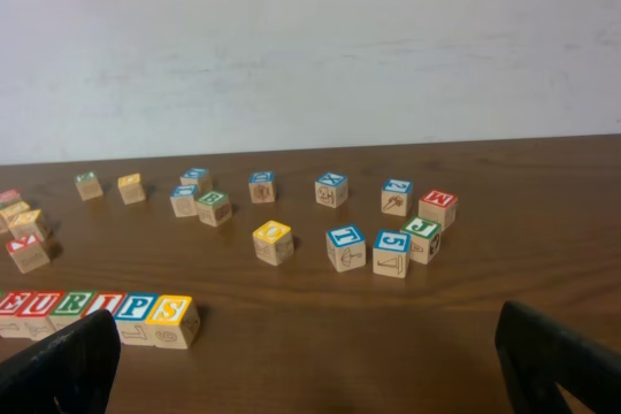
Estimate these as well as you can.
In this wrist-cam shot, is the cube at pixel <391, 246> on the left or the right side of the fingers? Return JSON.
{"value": "right"}
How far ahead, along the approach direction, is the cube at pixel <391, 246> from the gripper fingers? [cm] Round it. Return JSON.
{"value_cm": 22}
